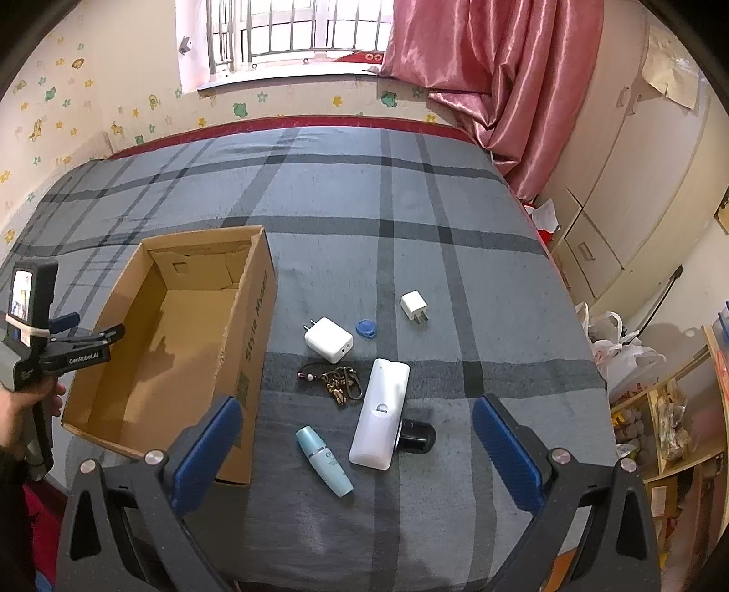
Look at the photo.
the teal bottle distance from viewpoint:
27 cm
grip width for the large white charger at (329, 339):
6 cm
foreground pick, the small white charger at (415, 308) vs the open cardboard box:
The open cardboard box
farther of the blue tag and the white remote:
The blue tag
